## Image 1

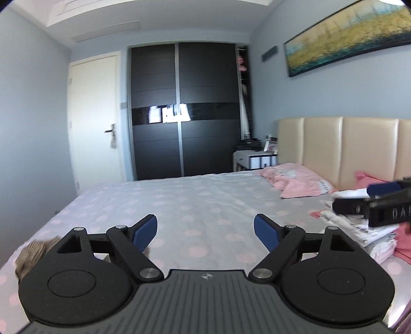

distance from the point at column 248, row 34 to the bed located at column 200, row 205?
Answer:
approximately 2.79 m
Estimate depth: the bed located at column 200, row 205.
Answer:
approximately 1.13 m
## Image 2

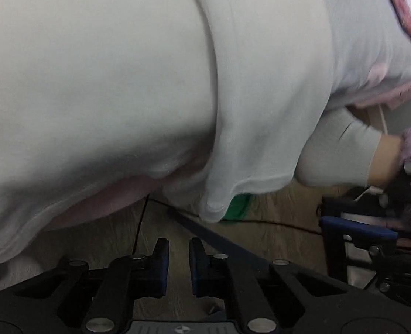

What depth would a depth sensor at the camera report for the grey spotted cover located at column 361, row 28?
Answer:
approximately 0.19 m
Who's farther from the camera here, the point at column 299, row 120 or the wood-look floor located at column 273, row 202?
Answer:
the wood-look floor located at column 273, row 202
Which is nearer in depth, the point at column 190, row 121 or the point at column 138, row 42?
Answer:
the point at column 138, row 42
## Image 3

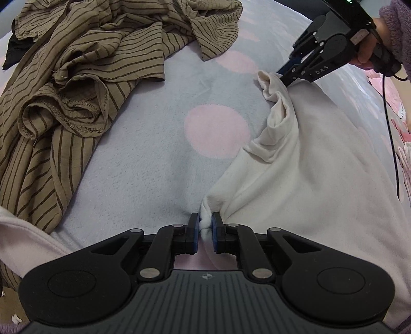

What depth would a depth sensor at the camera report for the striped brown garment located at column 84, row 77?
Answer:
approximately 0.13 m
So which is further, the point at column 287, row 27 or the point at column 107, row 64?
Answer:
the point at column 287, row 27
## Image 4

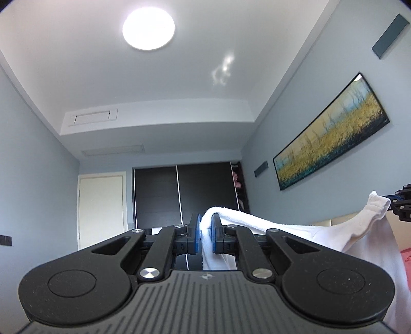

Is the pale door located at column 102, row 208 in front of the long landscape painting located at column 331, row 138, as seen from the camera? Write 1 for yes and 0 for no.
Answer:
0
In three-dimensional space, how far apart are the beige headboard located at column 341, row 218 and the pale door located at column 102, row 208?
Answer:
approximately 3.00 m
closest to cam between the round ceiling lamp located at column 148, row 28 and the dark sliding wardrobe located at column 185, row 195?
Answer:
the round ceiling lamp
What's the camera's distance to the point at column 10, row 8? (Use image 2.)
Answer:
approximately 0.07 m
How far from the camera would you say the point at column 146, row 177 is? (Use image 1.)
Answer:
approximately 2.67 m
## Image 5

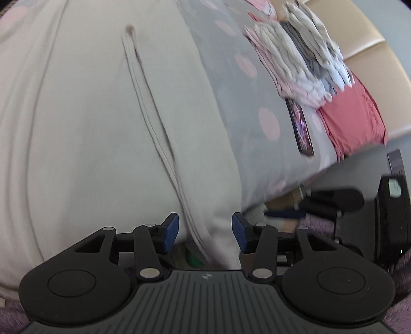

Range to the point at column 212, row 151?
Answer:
approximately 0.23 m
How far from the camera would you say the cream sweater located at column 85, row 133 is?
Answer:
approximately 0.15 m
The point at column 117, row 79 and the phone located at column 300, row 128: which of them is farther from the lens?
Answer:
the phone located at column 300, row 128
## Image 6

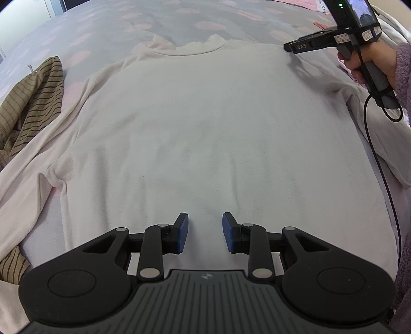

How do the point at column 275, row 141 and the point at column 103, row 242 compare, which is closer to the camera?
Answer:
the point at column 103, row 242
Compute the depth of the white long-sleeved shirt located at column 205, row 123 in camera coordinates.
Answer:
approximately 0.24 m
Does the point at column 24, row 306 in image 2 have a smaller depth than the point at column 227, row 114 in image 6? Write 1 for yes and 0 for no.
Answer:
1
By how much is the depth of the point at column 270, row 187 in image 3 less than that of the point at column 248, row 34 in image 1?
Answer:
2.24 m
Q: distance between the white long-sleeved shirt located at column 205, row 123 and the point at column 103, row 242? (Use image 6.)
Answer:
approximately 0.19 m
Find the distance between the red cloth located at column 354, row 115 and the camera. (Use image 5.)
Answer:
approximately 0.58 m
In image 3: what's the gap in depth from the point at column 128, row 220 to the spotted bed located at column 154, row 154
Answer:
approximately 0.03 m
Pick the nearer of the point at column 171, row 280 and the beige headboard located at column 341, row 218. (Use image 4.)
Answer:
the point at column 171, row 280
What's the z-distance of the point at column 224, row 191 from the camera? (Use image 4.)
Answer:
approximately 3.10 m
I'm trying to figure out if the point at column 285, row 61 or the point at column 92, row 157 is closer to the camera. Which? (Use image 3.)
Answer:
the point at column 92, row 157
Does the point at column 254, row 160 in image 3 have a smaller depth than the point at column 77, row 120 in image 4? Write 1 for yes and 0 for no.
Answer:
1
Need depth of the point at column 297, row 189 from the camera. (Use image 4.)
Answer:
approximately 1.80 m
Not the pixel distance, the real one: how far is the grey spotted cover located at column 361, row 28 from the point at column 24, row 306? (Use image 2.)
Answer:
approximately 0.28 m
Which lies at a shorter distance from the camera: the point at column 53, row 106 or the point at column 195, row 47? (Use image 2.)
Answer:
the point at column 53, row 106
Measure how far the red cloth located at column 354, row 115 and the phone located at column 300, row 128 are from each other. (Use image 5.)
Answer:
approximately 0.41 m
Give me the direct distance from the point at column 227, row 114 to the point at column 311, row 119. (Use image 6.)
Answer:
approximately 0.13 m
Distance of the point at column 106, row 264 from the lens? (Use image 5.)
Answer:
approximately 0.06 m
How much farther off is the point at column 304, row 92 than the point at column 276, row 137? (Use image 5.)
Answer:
approximately 0.10 m
